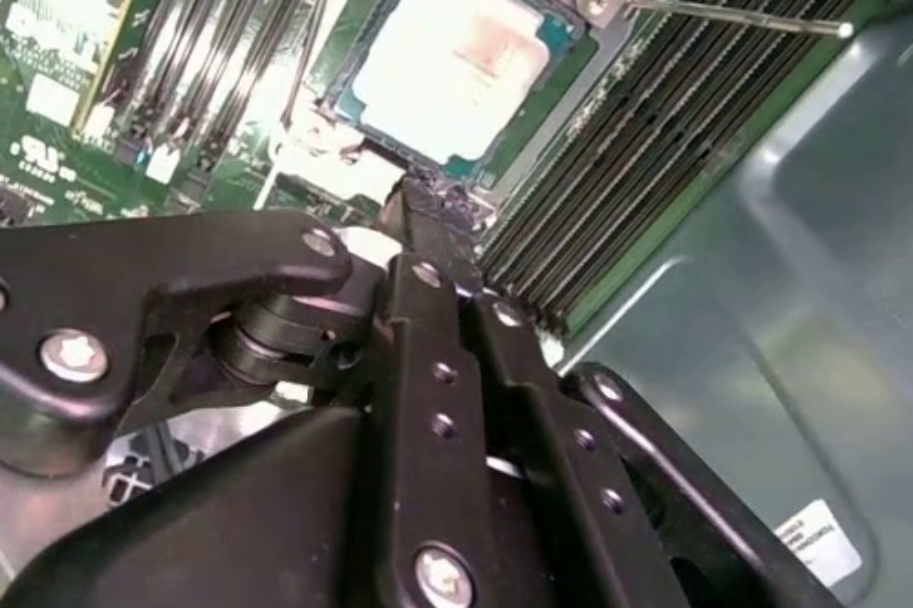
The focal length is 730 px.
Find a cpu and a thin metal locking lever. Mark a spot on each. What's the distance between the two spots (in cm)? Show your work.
Cpu: pixel (465, 44), depth: about 19.3 cm
Thin metal locking lever: pixel (734, 15), depth: about 14.8 cm
Difference across the image: about 5.0 cm
Depth difference = 19.3 - 14.8 = 4.5 cm
Straight-line distance = sqrt(difference across the image^2 + depth difference^2) = sqrt(5.0^2 + 4.5^2) = 6.7 cm
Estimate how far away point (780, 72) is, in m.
0.197
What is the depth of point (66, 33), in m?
0.203
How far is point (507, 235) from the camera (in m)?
0.229
